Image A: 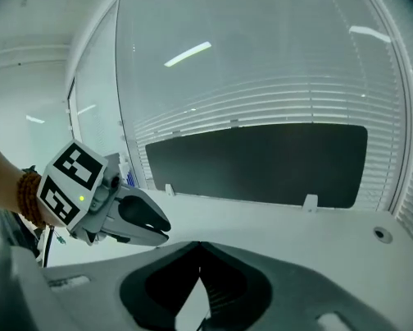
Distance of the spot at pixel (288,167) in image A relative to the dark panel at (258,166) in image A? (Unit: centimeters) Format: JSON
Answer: {"answer_cm": 8.3}
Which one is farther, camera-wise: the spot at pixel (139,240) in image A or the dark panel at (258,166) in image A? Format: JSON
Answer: {"answer": "dark panel at (258,166) in image A"}
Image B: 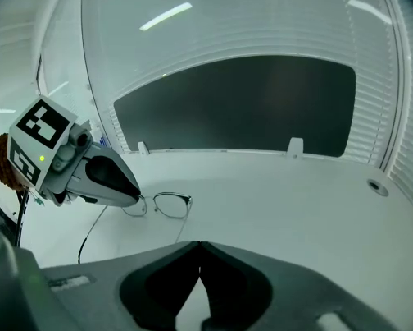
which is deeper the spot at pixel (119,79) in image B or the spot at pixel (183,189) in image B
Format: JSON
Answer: {"answer": "spot at pixel (119,79) in image B"}
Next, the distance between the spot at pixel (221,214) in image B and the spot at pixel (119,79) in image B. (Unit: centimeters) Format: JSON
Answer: {"answer_cm": 62.8}
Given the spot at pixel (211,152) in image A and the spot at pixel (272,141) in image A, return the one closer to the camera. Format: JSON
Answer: {"answer": "spot at pixel (272,141) in image A"}
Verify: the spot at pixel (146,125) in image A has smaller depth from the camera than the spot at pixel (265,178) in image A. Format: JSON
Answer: {"answer": false}
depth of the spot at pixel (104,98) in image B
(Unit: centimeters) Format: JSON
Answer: {"answer_cm": 47.1}
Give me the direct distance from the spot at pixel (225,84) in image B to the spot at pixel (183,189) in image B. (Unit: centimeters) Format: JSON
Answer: {"answer_cm": 27.6}
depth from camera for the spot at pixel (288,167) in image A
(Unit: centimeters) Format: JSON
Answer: {"answer_cm": 31.3}
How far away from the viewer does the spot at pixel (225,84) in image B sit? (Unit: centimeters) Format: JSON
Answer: {"answer_cm": 28.7}
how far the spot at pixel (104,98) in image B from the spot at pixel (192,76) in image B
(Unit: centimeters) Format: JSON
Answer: {"answer_cm": 50.4}
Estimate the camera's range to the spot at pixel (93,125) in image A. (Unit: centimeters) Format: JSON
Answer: {"answer_cm": 86.6}
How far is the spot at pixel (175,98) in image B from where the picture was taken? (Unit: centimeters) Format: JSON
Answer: {"answer_cm": 34.6}
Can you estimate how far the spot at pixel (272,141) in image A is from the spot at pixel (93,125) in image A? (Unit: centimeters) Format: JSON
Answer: {"answer_cm": 135.0}
